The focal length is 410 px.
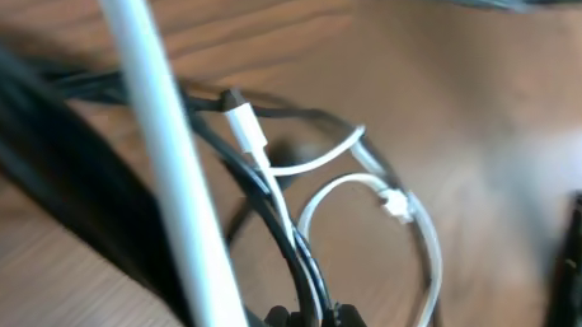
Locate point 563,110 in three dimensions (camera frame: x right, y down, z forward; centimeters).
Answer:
(43.4, -8.5, 63.2)

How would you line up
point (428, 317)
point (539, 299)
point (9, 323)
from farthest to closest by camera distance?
point (539, 299) → point (428, 317) → point (9, 323)

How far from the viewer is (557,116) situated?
60.6cm

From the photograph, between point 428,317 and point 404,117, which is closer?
point 428,317

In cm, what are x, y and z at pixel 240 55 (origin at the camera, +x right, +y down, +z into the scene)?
(-2.8, -6.2, 24.1)

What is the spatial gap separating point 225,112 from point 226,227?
0.060 m

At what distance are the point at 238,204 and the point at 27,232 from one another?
0.304ft

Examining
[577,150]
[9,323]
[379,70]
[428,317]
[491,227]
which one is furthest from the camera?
[577,150]

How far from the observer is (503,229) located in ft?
1.336

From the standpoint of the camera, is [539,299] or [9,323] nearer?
[9,323]

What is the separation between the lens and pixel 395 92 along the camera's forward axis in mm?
335

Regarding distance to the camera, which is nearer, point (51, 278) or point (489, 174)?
point (51, 278)

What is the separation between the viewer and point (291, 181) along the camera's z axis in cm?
24.3

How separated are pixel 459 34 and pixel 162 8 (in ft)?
1.110

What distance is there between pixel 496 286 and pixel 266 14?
315mm

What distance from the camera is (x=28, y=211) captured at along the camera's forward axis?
0.158 meters

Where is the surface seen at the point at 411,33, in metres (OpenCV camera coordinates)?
(0.109, -0.117, 0.371)

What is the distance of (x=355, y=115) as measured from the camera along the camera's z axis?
0.294 metres

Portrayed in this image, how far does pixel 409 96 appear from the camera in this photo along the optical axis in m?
0.346

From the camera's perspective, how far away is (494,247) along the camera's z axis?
387mm

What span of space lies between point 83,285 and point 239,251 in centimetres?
7.3

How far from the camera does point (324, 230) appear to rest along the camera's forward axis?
0.251 m

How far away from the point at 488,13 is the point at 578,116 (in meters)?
0.327
